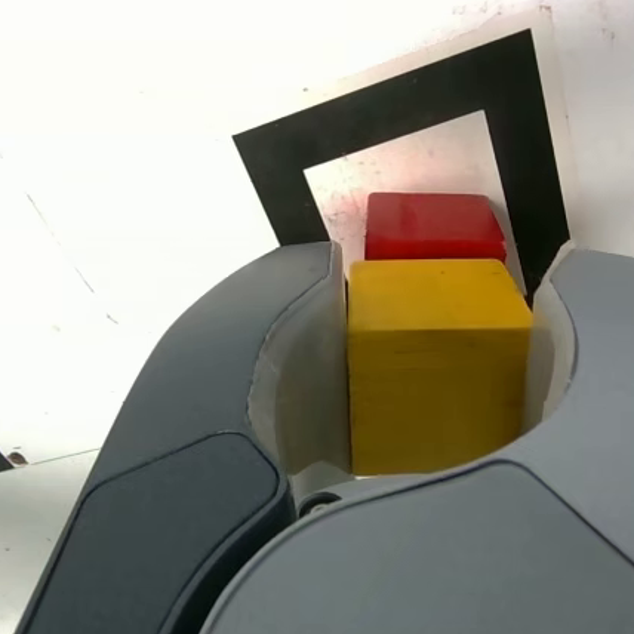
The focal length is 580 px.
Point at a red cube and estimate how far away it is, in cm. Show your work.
Pixel: (414, 225)
Endpoints: (366, 226), (500, 227)
Apparent size = sqrt((500 - 366)**2 + (227 - 226)**2) = 134 px
True size ~ 3.9 cm
Depth = focal length * true size / apparent size = 580 * 3.9 / 134 = 16.9 cm
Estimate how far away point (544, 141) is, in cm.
18.4
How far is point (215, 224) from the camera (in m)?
0.206
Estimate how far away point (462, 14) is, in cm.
16.8
